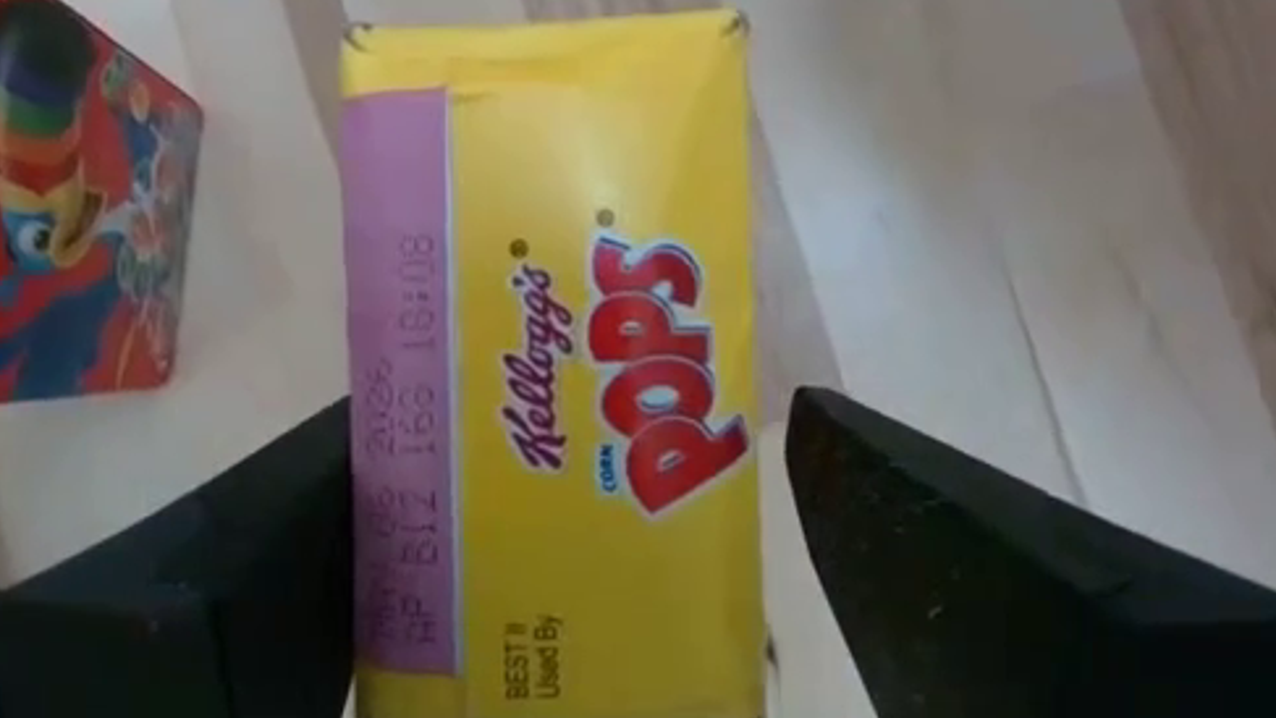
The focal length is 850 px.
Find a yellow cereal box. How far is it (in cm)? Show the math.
Pixel: (548, 158)
Edge pixels: (351, 384), (749, 371)
Size in pixels = √((749 - 351)² + (384 - 371)²) = 398 px
Actual size ≈ 3.5 cm
Distance = focal length · actual size / size in pixels = 850 · 3.5 / 398 = 7.5 cm
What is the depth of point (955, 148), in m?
0.197
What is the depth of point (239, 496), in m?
0.073
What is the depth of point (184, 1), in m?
0.219
